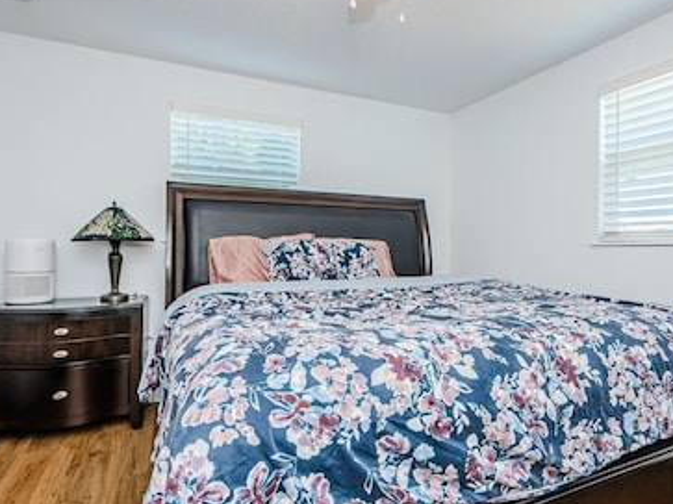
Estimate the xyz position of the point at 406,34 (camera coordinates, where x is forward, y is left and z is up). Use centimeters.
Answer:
(275, -43, 130)

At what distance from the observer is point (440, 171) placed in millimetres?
4324

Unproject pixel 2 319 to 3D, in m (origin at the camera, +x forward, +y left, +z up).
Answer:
(2.64, 1.74, -0.35)

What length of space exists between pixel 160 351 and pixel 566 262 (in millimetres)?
2529

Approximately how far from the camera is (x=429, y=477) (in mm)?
1139

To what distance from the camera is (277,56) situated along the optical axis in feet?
10.3

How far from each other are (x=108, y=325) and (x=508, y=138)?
307 centimetres

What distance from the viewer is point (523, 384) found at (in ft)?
4.17

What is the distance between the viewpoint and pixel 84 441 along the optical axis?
2.72m

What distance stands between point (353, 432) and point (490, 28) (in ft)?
8.14

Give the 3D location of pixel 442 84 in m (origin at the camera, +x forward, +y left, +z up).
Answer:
(3.57, -0.84, 1.31)

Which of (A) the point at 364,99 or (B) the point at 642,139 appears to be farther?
(A) the point at 364,99

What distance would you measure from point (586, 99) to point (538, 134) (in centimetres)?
45

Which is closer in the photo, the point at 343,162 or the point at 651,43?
the point at 651,43

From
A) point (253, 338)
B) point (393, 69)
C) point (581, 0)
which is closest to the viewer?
point (253, 338)

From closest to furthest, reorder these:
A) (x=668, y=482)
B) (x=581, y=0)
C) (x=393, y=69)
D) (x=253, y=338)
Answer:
(x=253, y=338)
(x=668, y=482)
(x=581, y=0)
(x=393, y=69)

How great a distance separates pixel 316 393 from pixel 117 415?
2294 mm

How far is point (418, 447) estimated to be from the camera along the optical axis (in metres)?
1.12

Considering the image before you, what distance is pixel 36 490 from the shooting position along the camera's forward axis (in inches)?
87.4

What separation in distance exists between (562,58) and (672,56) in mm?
741

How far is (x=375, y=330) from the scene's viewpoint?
140 cm

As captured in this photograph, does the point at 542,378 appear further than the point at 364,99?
No

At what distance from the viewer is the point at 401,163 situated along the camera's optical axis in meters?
4.16
